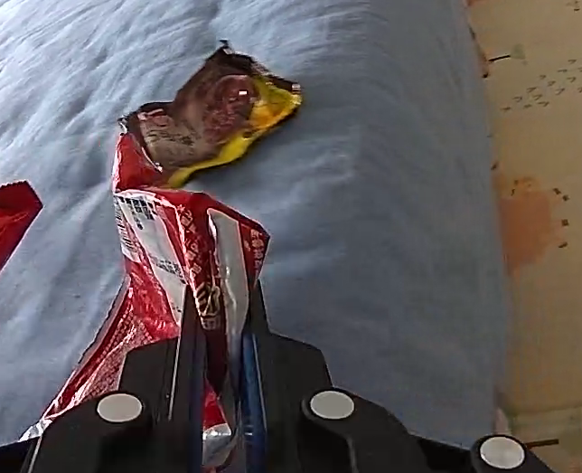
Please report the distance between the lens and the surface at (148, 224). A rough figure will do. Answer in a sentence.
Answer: Its depth is about 127 millimeters.
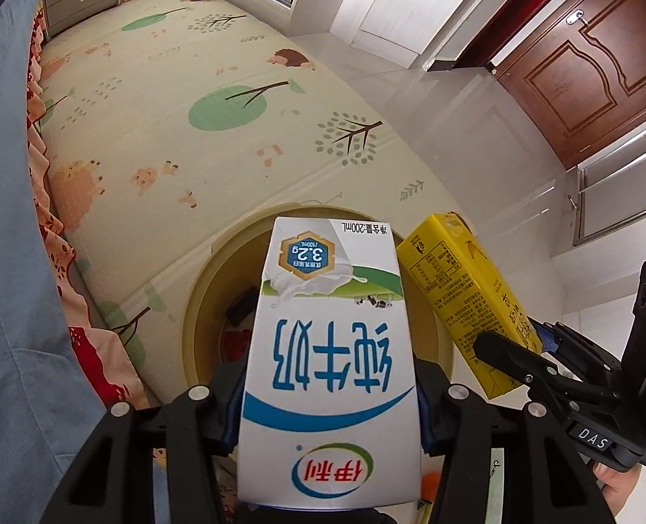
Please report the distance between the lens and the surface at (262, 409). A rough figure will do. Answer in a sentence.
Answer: Its depth is about 67 millimeters.
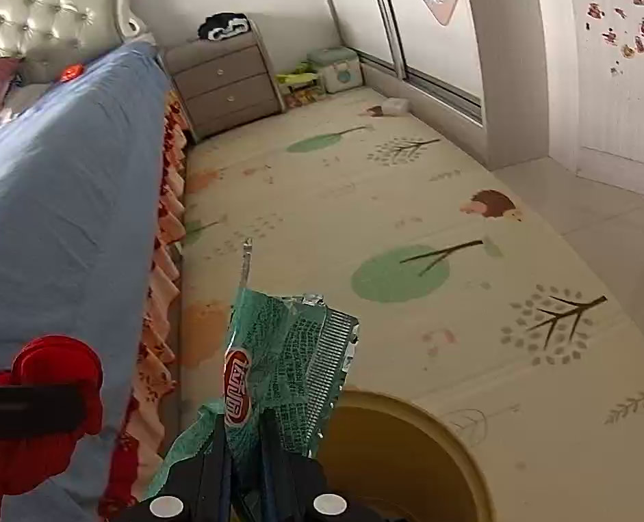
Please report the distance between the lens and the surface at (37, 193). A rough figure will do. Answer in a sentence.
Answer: Its depth is about 449 millimeters.
